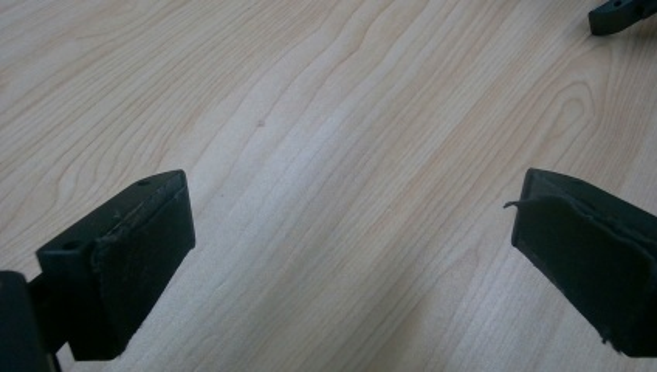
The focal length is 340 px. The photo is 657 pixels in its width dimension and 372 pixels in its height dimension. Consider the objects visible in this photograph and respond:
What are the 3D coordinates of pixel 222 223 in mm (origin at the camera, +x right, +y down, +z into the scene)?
(-46, 16, 144)

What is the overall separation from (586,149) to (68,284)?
0.203m

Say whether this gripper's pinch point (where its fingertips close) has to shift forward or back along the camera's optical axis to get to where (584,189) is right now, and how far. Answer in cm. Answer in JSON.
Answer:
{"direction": "back", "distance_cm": 3.7}

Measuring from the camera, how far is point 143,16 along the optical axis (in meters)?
0.199

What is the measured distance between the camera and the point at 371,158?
15.9cm

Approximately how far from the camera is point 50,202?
0.482ft

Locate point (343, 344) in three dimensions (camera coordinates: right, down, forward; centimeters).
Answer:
(0.5, 5.9, 12.4)

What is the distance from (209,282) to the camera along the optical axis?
0.437 feet

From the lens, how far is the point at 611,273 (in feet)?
0.204

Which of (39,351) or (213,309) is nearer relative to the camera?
(39,351)

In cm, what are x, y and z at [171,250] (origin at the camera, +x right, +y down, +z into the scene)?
(-3.6, 1.5, 7.7)

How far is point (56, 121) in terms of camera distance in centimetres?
16.5

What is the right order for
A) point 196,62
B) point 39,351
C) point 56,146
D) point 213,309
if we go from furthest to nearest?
point 196,62, point 56,146, point 213,309, point 39,351

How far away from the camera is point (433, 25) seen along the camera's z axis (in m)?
0.199

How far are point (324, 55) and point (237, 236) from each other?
4.35 inches

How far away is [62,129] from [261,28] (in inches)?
4.56

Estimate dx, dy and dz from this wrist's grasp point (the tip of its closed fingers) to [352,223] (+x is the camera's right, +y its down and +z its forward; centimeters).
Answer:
(0.0, 1.4, 3.3)

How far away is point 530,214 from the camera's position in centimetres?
8.2

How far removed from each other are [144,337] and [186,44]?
0.152 meters

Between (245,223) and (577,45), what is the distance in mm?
211

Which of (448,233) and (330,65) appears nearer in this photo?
(448,233)

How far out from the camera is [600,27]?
0.186m

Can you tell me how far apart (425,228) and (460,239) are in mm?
15

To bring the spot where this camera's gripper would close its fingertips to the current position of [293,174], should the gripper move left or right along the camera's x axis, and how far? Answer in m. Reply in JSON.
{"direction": "left", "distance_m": 0.026}

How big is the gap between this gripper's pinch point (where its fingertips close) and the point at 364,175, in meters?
0.044

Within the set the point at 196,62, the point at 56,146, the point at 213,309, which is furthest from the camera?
the point at 196,62

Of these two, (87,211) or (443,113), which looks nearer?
(87,211)
